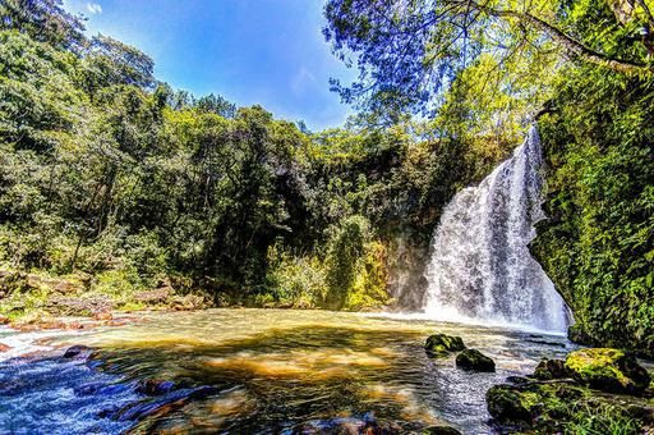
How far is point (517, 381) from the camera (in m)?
3.738
